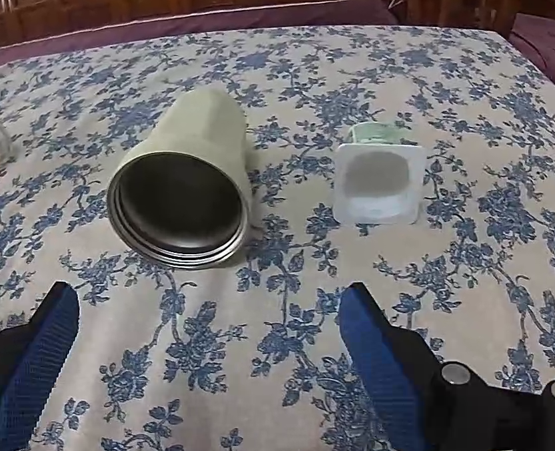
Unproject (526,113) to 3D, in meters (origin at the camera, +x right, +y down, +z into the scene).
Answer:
(0.297, -0.119, 0.404)

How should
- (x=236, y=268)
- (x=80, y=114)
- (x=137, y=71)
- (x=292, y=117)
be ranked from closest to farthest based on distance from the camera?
(x=236, y=268)
(x=292, y=117)
(x=80, y=114)
(x=137, y=71)

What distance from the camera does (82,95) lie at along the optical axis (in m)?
0.50

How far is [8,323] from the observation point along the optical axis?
240 millimetres

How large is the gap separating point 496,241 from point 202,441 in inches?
9.37

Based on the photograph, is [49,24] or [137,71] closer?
[137,71]

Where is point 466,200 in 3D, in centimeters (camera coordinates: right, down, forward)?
(15.5, -1.7, 30.8)

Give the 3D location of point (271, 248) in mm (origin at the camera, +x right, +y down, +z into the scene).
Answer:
(-4, 16, 288)

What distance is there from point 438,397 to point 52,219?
333mm

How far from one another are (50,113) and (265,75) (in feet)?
0.95

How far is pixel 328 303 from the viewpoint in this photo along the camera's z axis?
252 millimetres

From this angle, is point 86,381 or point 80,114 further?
point 80,114

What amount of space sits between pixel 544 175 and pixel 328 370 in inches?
10.75

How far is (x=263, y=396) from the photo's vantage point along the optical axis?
0.21m

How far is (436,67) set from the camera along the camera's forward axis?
49.1 cm

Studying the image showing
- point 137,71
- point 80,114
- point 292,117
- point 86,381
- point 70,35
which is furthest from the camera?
point 70,35

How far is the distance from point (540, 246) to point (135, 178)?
299mm

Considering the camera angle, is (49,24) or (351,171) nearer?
(351,171)

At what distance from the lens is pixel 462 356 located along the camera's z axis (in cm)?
21.7

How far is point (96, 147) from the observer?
0.40m

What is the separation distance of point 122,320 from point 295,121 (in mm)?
261

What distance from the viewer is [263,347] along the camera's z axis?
231mm

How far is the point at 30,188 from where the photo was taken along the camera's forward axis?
0.35 metres
